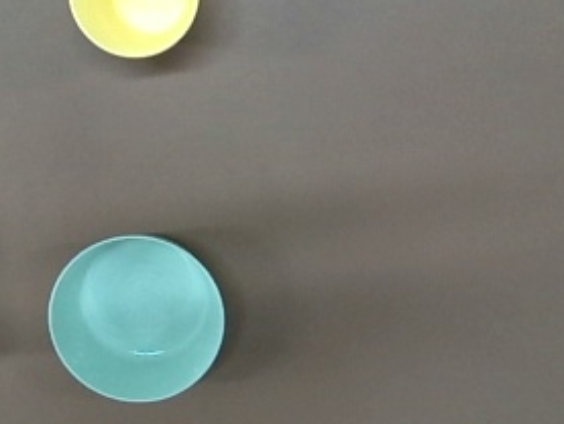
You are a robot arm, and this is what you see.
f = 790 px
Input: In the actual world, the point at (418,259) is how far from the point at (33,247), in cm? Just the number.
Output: 27.9
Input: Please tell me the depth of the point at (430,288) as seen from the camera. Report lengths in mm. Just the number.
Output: 586
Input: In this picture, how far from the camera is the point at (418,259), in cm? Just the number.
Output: 58.0
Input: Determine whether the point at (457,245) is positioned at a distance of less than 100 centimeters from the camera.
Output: yes
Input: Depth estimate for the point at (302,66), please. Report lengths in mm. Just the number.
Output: 544
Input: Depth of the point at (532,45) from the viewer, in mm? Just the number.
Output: 547
